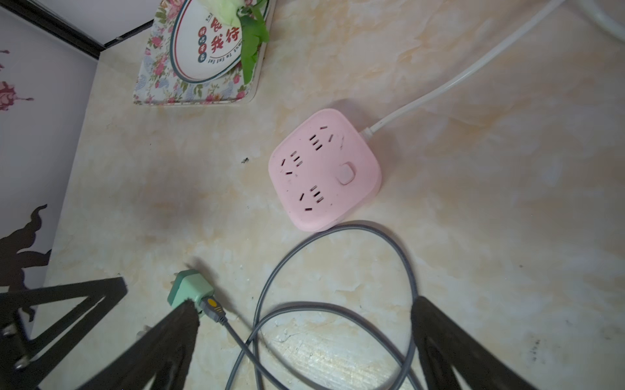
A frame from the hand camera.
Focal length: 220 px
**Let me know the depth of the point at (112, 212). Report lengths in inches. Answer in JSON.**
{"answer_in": 16.2}

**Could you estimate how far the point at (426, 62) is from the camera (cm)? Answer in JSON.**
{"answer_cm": 21.2}

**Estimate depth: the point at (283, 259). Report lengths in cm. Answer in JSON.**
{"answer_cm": 24.2}

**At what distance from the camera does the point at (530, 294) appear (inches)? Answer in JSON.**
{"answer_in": 6.1}

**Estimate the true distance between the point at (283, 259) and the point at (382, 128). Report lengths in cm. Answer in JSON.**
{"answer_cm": 16.7}

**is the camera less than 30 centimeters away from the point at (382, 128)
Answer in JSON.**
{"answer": true}

